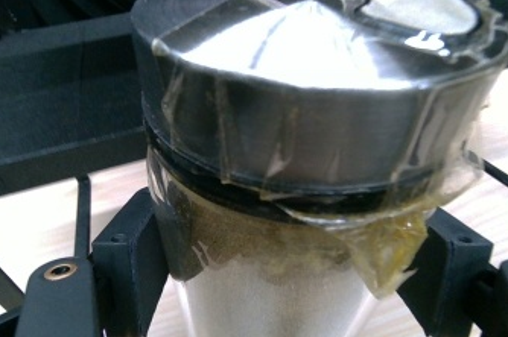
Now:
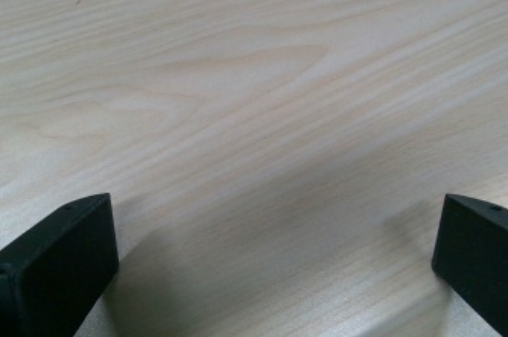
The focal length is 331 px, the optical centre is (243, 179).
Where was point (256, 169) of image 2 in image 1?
out of view
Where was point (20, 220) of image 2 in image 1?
out of view
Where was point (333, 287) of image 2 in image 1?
out of view
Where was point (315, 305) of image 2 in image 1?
out of view
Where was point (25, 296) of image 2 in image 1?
on the gripper
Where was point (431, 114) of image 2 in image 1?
out of view
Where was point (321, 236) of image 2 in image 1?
out of view
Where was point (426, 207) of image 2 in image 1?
out of view
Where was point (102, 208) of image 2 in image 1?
on the gripper
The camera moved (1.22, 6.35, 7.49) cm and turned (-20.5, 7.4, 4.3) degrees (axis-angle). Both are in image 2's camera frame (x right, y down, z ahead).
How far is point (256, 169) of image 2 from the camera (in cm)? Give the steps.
Match in image 1: out of view, so can't triangulate
Estimated depth ≈ 14.1 cm
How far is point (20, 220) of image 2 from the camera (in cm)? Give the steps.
Match in image 1: out of view, so can't triangulate
Estimated depth ≈ 13.2 cm
